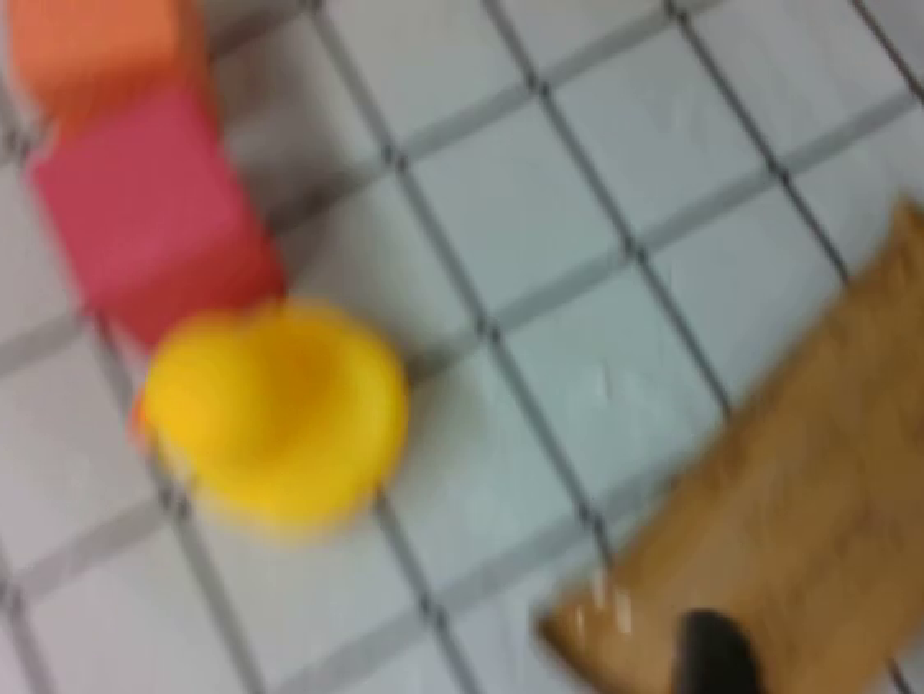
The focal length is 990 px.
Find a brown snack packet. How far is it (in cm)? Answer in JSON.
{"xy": [844, 500], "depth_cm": 20.9}
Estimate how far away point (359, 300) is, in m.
0.241
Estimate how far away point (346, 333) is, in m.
0.221
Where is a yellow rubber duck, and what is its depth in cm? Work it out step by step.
Pixel: (277, 402)
Edges: (206, 494), (350, 319)
Size in pixels = √((350 - 206)² + (494 - 319)²) = 227 px
Physical size ≈ 4.9 cm
Distance = focal length · physical size / size in pixels = 990 · 4.9 / 227 = 21.4 cm
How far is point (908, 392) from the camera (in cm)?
21.6
